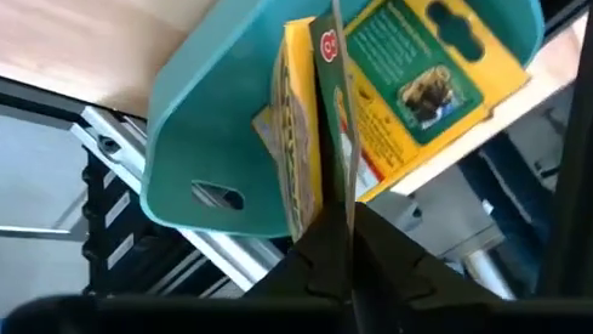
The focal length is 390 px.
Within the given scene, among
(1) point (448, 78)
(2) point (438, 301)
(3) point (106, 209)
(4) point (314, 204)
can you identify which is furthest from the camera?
(3) point (106, 209)

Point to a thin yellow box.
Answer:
(303, 112)

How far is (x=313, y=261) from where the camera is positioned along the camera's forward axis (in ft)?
0.233

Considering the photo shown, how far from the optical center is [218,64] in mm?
182

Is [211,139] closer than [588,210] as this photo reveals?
No

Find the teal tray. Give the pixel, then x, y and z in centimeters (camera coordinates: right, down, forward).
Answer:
[223, 88], at (-3.5, -3.9, 19.3)

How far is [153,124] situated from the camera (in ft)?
0.495

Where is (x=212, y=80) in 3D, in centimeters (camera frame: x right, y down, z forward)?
(-4.0, -4.1, 18.8)

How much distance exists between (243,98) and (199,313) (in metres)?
0.176

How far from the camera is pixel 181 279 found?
320mm

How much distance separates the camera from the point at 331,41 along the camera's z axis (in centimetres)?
9.4

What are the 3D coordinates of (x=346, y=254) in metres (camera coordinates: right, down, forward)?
(0.010, 0.017, 0.076)

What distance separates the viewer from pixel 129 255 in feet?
1.093

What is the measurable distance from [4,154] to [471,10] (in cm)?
129.2

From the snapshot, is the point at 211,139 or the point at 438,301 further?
the point at 211,139

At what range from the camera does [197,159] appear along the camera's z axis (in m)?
0.196

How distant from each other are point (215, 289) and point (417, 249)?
11.40 inches

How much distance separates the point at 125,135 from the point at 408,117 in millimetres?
131

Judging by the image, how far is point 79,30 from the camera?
0.151 metres
